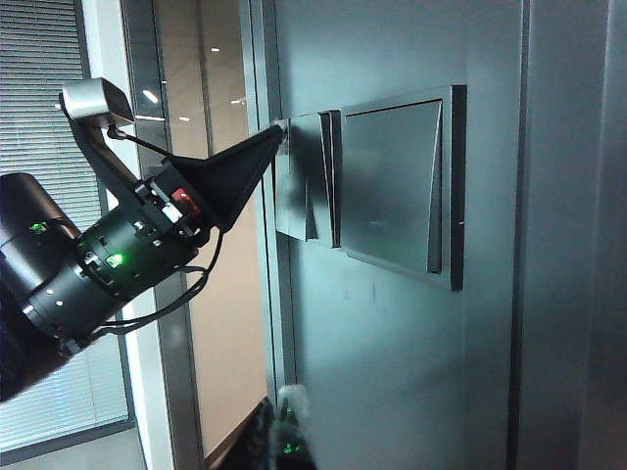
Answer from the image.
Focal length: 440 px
Input: Need depth of point (43, 416) from the camera. Report lengths in cm. Leave out the unit.
Output: 181.2
Input: Report the point-to-point distance between point (587, 335) and point (43, 416). Report lengths in cm. Leave out the unit.
Output: 217.6
Input: I'd like the distance from the camera to point (299, 61). Report lengths in cm. Leave out the unit.
Output: 32.5
